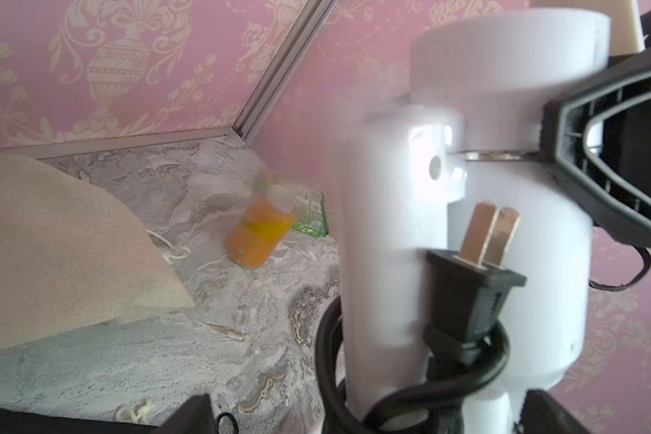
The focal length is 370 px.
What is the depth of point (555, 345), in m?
0.125
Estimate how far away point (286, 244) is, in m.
0.656
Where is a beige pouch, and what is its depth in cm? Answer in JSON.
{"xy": [33, 258], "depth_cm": 32.7}
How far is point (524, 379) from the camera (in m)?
0.127
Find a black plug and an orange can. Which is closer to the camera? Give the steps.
Black plug: at (471, 281), depth ≈ 8.8 cm
Orange can: at (269, 217), depth ≈ 50.8 cm
Depths: 8.8 < 50.8
Closer to the camera: black plug
